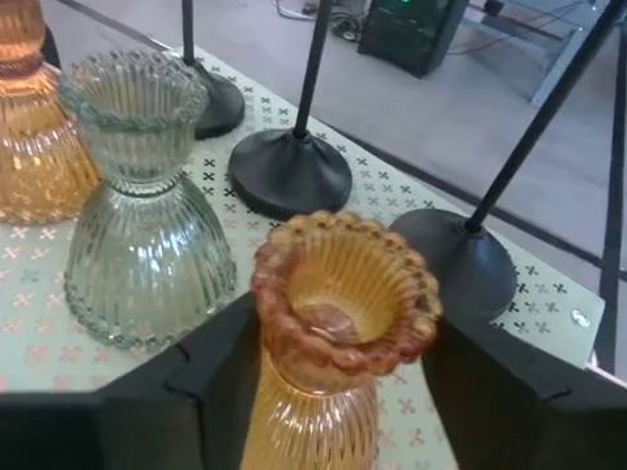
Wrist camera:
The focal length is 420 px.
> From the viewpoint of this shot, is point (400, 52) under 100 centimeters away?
No.
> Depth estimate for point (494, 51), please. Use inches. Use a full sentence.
In this image, the depth of point (494, 51) is roughly 125.6 inches.
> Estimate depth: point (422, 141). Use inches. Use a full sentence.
Looking through the camera, point (422, 141) is about 86.8 inches away.
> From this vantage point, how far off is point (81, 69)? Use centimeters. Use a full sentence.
The distance from the camera to point (81, 69) is 11.6 centimeters.
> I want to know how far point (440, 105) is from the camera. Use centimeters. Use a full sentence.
Seen from the camera, point (440, 105) lies at a depth of 250.9 centimeters.
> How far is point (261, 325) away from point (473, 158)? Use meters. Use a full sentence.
Point (261, 325) and point (473, 158) sit about 2.295 meters from each other.
